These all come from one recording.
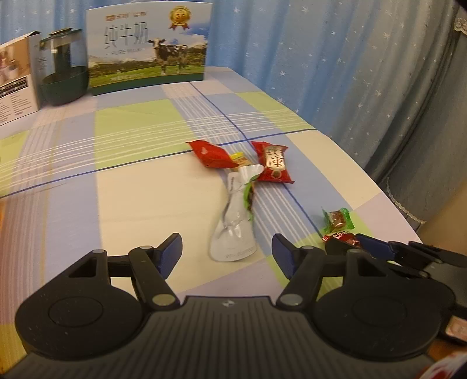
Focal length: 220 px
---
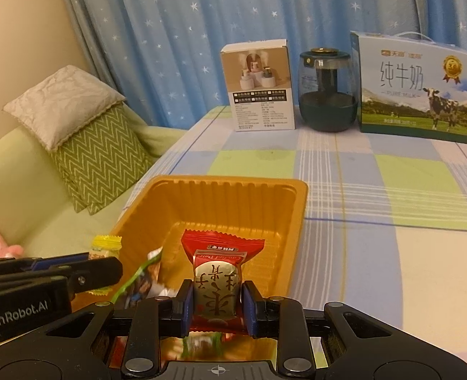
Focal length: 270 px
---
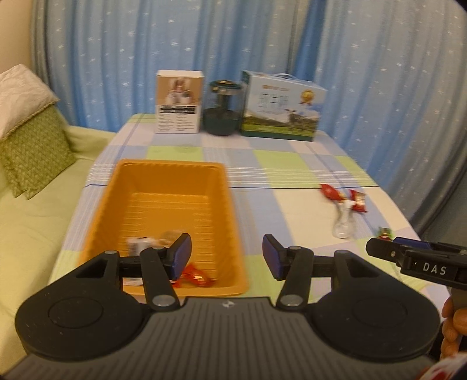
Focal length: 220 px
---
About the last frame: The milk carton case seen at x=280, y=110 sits 66.3 cm from the camera.
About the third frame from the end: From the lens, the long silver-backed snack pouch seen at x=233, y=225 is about 21.7 cm away.
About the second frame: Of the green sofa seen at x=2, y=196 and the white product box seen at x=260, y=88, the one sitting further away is the green sofa.
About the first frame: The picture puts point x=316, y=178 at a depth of 28.9 cm.
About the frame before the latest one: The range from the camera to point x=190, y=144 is 58.4 cm.
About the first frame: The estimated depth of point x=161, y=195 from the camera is 23.1 cm.
